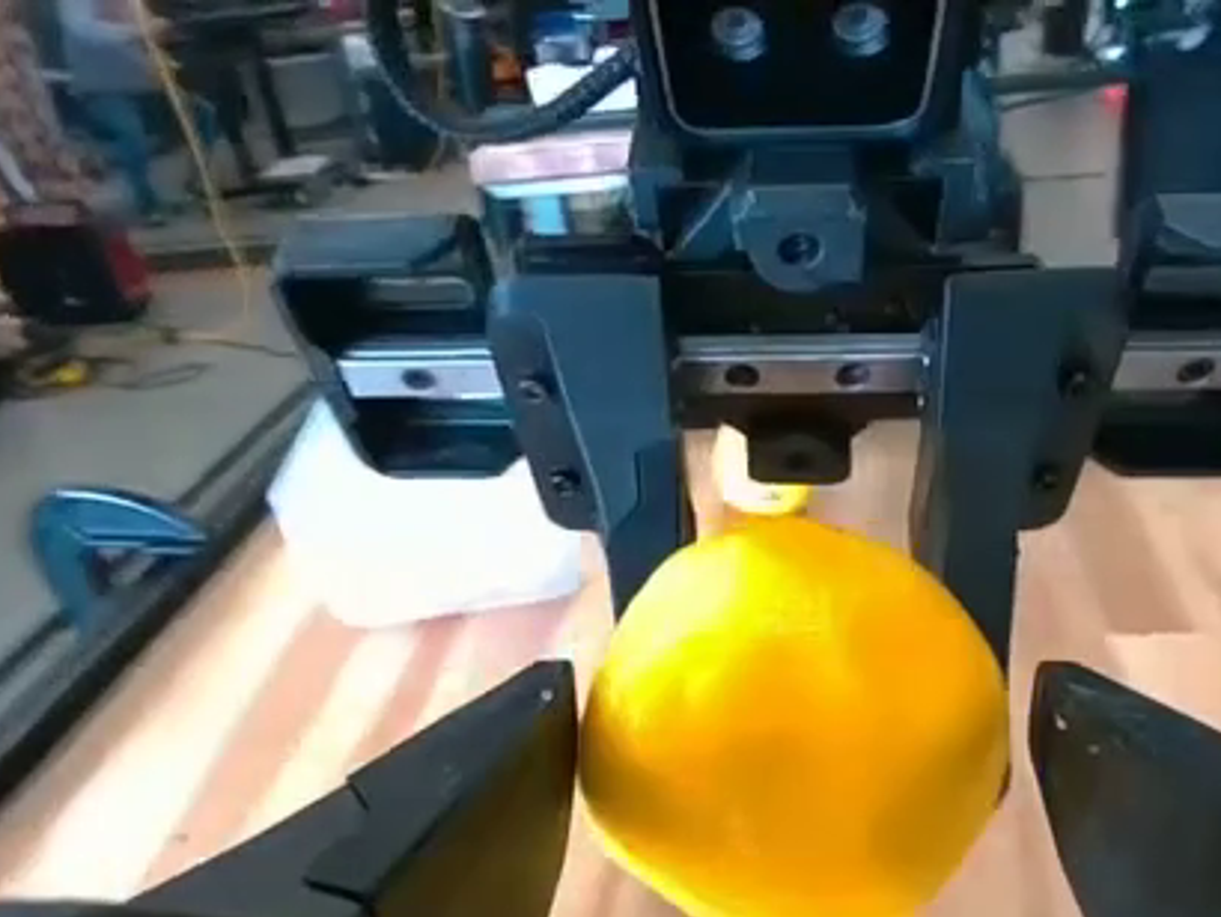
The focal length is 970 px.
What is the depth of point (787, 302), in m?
0.167
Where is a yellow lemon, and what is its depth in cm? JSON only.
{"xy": [793, 757], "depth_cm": 9.3}
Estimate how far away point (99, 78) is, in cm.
415.8
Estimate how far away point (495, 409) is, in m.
0.195
